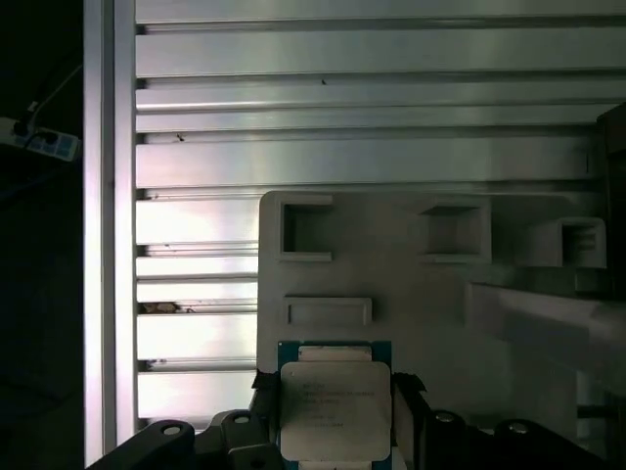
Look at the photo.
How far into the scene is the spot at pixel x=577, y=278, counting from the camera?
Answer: 0.269 m.
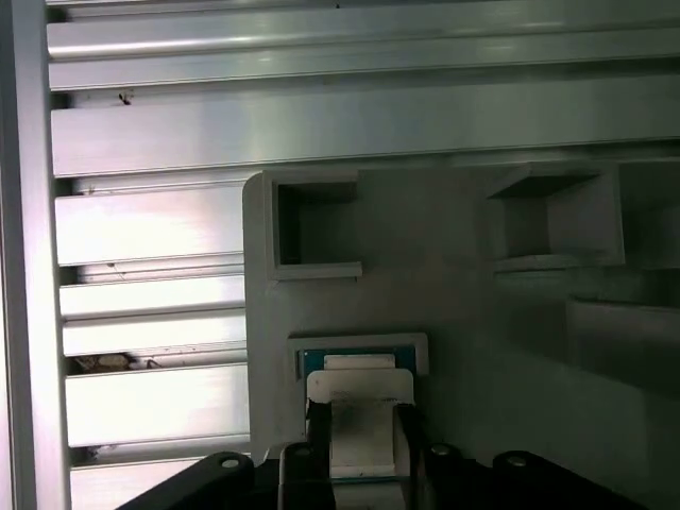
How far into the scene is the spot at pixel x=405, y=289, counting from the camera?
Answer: 0.183 m.
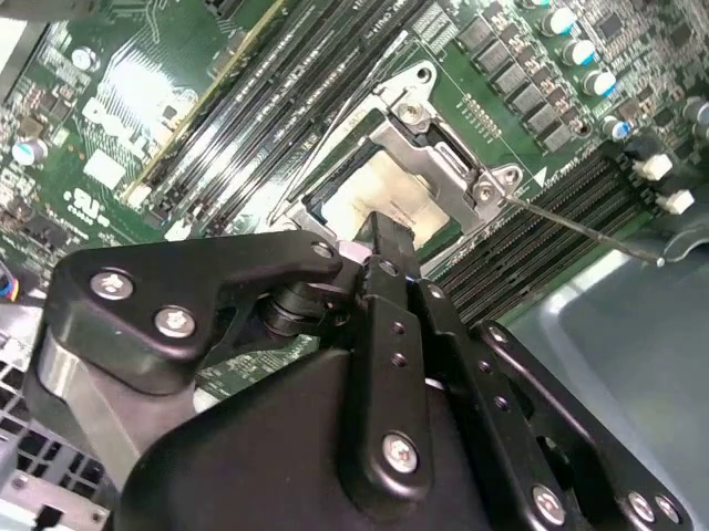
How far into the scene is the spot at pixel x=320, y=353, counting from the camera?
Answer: 0.090 m.
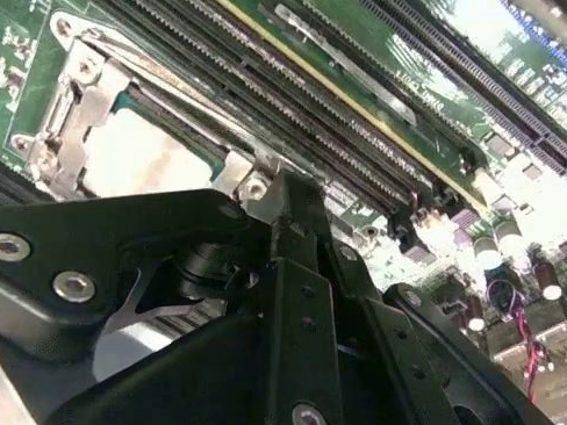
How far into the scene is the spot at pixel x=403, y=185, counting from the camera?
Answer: 0.157 m.
